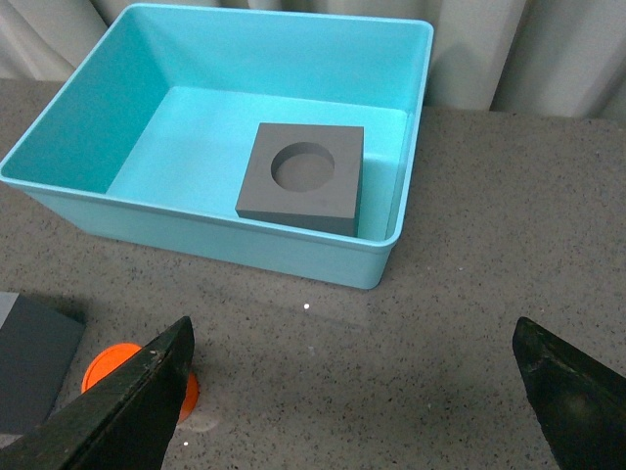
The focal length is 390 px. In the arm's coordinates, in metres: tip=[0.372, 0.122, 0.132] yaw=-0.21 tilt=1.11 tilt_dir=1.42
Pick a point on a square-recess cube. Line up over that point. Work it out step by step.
Square-recess cube: pixel (34, 357)
Where the gripper would land: (357, 436)
Offset right in the image ≈ -0.240 m
Offset up in the image ≈ 0.048 m
Image right, in the arm's axes = (cos(yaw), sin(yaw)) = (cos(-0.21), sin(-0.21)) = (0.978, -0.208)
Image up, in the arm's axes = (-sin(yaw), cos(yaw)) = (0.208, 0.978)
Move = offset right × image right + offset up × image up = -0.240 × (0.978, -0.208) + 0.048 × (0.208, 0.978) = (-0.225, 0.097) m
Target = tip + move = (0.372, 0.122) + (-0.225, 0.097) = (0.147, 0.219) m
Distance to move = √((-0.225)² + 0.097²) = 0.245 m
Lined up before moving (within 0.02 m)? 0.245 ≥ 0.02, so no
